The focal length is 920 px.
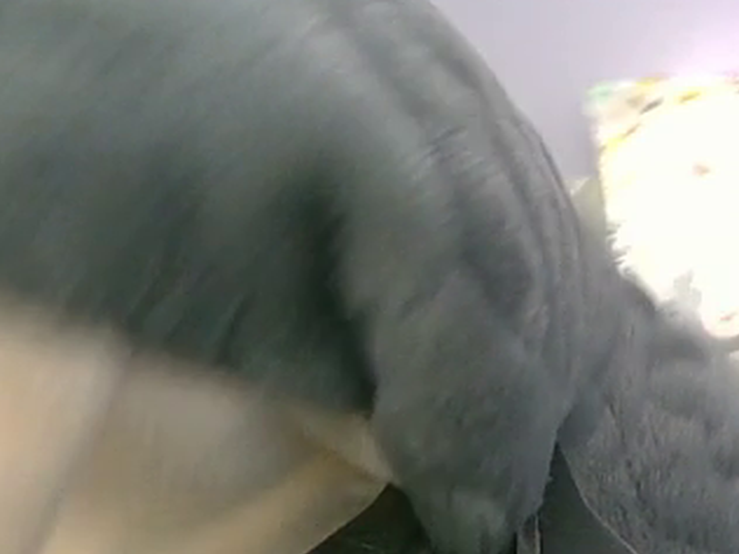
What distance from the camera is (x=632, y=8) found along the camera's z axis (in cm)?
67.1

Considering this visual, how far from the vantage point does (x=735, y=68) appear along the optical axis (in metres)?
0.688

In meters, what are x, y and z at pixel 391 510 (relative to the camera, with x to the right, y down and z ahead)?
(0.003, 0.027, 0.104)

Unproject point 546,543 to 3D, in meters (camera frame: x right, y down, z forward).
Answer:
(0.018, 0.027, 0.092)

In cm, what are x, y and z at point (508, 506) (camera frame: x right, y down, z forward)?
(1.5, 2.6, 10.0)

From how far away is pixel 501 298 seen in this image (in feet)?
0.327

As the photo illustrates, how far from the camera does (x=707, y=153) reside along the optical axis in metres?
0.650

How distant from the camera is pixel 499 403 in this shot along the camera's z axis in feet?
0.320

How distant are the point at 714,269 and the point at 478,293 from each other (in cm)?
54.0

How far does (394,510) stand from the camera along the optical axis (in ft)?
0.342

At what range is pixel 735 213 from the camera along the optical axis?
603 millimetres

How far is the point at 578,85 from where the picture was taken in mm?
744

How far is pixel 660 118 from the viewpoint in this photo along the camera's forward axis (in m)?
0.712

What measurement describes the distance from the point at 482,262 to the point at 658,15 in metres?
0.636
